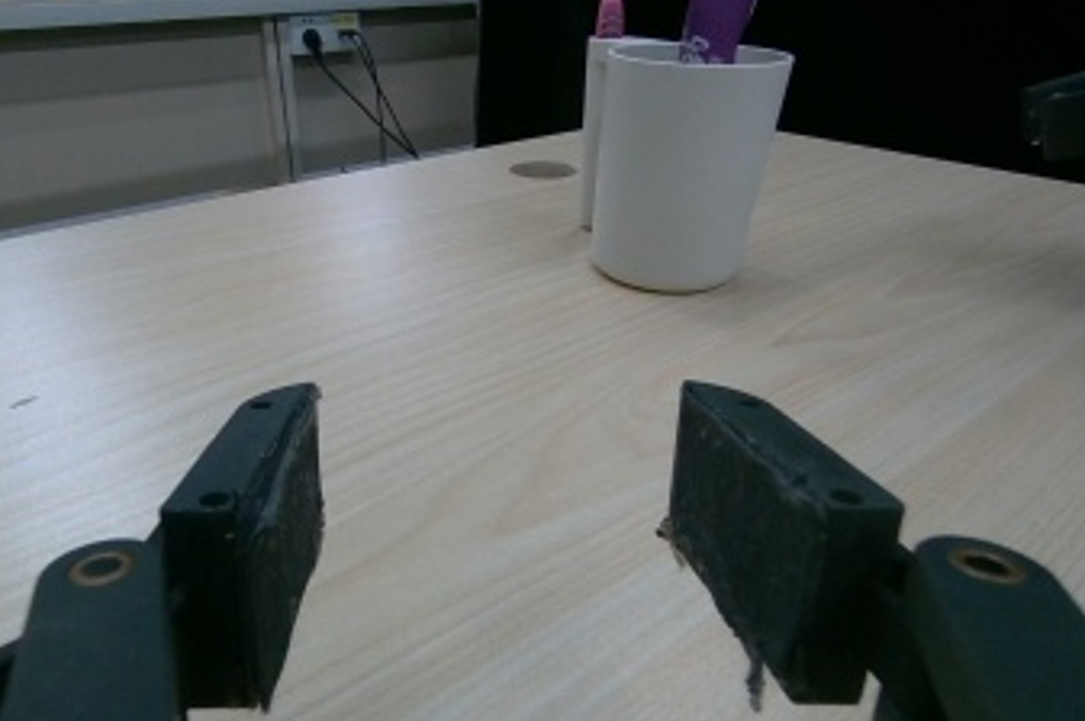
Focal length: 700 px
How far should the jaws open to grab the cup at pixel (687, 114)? 2.6 inches
